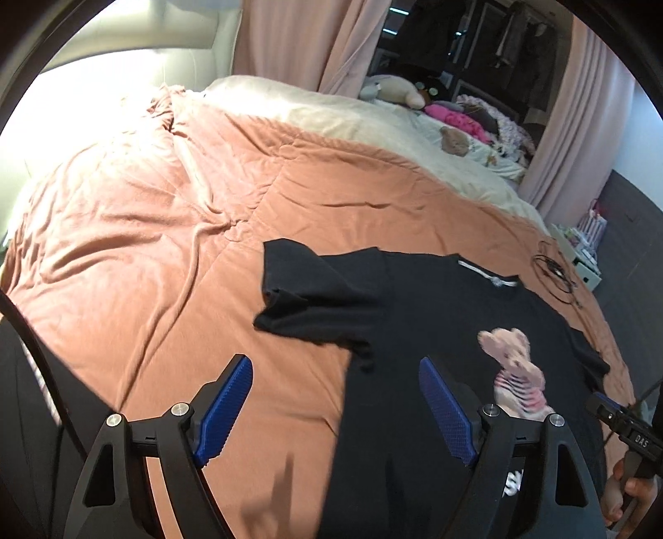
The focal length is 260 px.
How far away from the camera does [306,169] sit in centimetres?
60.0

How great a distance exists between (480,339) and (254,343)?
12.60 inches

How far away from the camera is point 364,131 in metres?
0.660

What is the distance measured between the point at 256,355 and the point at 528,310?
527 mm

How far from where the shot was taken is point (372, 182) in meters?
0.614

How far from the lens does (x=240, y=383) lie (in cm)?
9.9

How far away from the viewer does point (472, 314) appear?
379mm

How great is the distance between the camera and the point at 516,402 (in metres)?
0.266

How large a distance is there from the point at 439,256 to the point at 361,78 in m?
1.068

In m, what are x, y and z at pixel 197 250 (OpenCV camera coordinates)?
(-0.203, -0.056, 0.342)

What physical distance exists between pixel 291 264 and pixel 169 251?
0.192m

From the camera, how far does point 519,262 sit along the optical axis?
571 millimetres

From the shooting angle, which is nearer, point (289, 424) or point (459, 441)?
point (459, 441)

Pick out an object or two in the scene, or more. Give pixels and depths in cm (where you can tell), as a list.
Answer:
- orange blanket (145,249): 31.0 cm
- folded dark garment (25,398)

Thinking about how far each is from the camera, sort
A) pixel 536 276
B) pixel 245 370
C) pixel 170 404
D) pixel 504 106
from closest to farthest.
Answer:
pixel 245 370 < pixel 170 404 < pixel 536 276 < pixel 504 106

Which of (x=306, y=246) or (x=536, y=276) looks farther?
(x=536, y=276)

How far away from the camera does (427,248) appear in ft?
1.609

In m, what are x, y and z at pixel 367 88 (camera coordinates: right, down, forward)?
(0.174, -1.014, 1.005)
